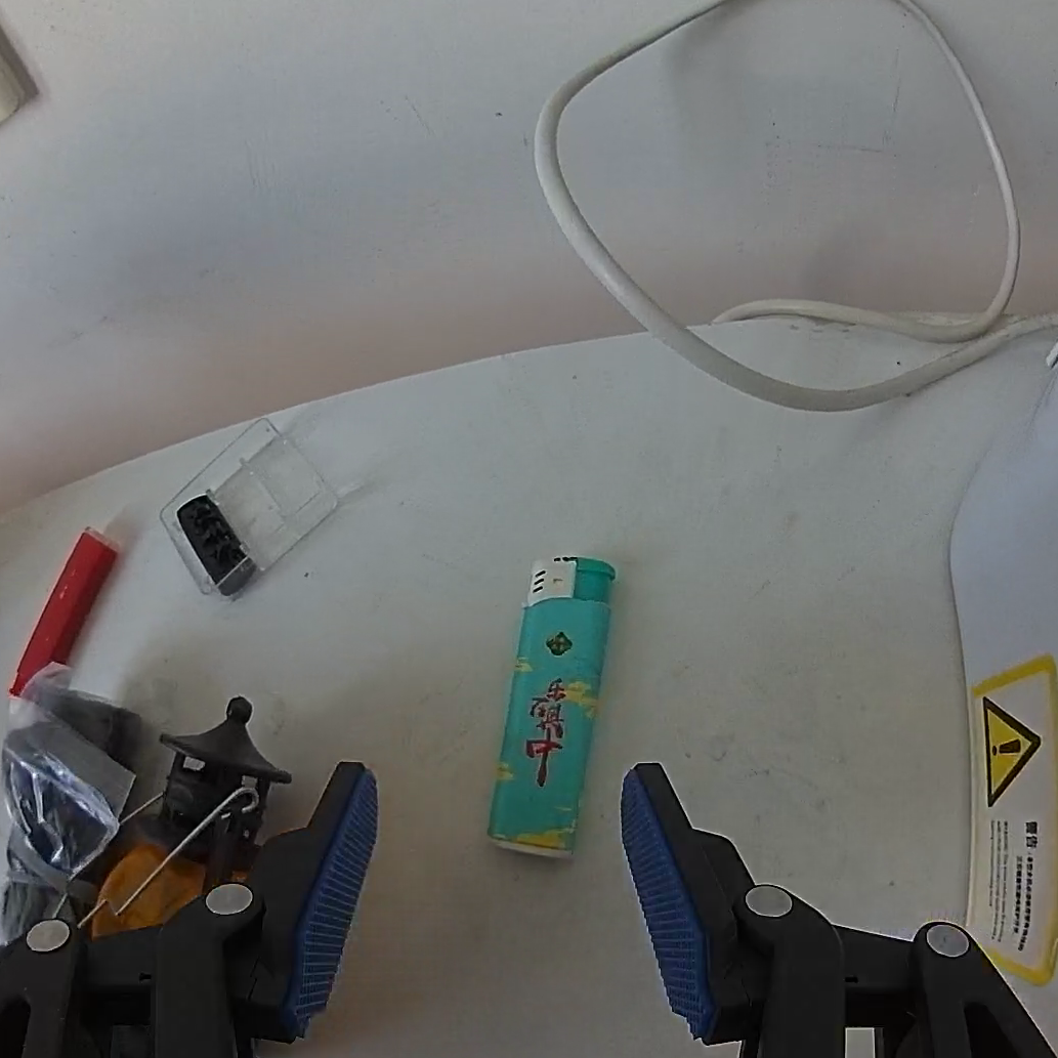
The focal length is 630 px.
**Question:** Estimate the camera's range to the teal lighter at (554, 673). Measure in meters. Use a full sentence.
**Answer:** The teal lighter at (554, 673) lies at roughly 0.161 meters from the camera.

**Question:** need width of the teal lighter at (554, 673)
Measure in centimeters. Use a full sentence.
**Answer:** Measured across, the teal lighter at (554, 673) comes to 2.2 centimeters.

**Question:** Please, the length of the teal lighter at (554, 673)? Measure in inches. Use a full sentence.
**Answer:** The longest side of the teal lighter at (554, 673) is approximately 3.1 inches.

